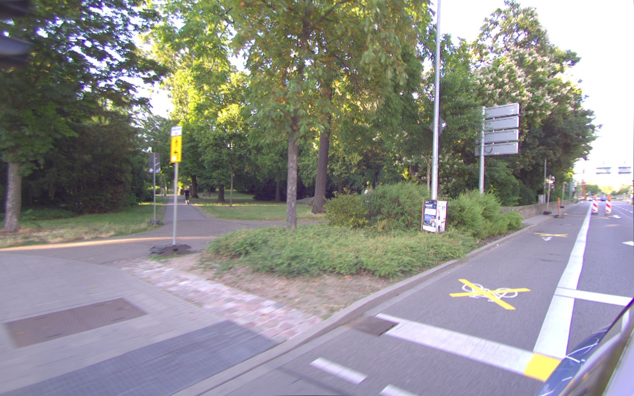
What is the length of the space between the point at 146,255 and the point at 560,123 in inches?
1077

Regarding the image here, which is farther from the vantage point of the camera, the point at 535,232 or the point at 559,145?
the point at 559,145

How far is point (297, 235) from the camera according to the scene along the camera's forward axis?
7.08 metres

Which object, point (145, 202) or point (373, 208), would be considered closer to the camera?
point (373, 208)

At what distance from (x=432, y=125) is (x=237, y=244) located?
6.43 meters

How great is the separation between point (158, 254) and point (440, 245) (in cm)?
646

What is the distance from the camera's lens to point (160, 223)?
541 inches

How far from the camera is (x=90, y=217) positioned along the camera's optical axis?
50.9 ft

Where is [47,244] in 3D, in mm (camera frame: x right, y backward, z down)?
(-7260, -8968, 1322)

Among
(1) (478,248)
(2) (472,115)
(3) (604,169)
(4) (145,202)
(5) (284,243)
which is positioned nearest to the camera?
(5) (284,243)

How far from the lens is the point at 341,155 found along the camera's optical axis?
31.3m

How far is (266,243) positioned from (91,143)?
582 inches

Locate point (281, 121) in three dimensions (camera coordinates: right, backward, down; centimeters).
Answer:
(-80, -845, -180)

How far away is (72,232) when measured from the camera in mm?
11210

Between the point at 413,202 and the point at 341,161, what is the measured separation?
20.6 m

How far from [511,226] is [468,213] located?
17.0 ft

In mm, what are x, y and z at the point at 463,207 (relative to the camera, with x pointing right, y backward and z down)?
(4719, -10250, 396)

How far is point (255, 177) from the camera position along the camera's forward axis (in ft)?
155

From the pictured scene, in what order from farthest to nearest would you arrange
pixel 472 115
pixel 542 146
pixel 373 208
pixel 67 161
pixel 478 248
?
pixel 542 146 → pixel 67 161 → pixel 472 115 → pixel 373 208 → pixel 478 248

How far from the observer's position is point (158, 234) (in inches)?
412

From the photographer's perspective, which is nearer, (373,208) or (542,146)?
(373,208)

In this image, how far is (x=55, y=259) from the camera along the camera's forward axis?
22.6ft

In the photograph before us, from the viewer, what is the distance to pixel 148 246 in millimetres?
8547
